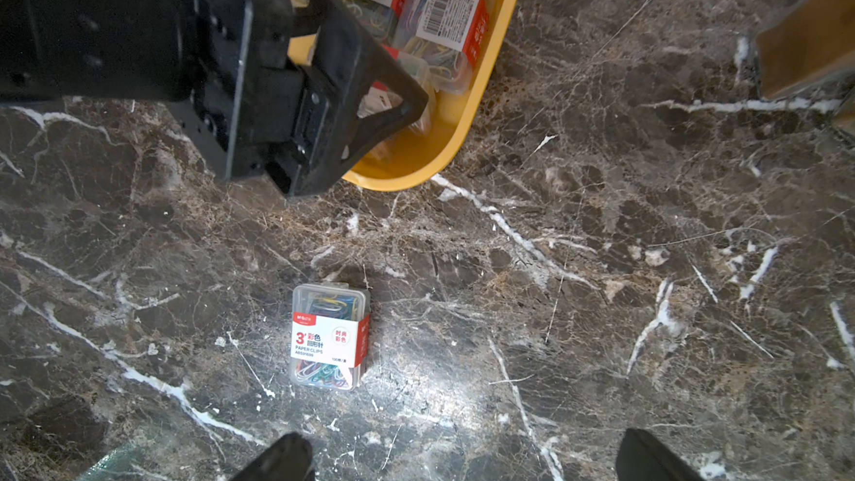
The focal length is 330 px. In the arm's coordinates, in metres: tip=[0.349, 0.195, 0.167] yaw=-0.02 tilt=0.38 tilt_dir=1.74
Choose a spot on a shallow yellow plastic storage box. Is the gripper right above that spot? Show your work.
Shallow yellow plastic storage box: at (380, 178)
Going straight down, the gripper lands at: (481, 314)
Offset right in the picture ≈ -0.055 m
Offset up in the picture ≈ 0.086 m
Picture right, in the arm's axes = (cos(yaw), sin(yaw)) = (cos(-0.02), sin(-0.02)) = (1.000, -0.020)
Picture up, in the arm's axes = (-sin(yaw), cos(yaw)) = (0.020, 1.000)
Move = offset right × picture right + offset up × picture up = -0.055 × (1.000, -0.020) + 0.086 × (0.020, 1.000) = (-0.053, 0.087) m
Goal = tip + move = (0.349, 0.195) + (-0.053, 0.087) = (0.296, 0.282) m
Distance to move = √((-0.053)² + 0.087²) = 0.102 m
Lined up (within 0.02 m)? 0.102 ≥ 0.02, so no
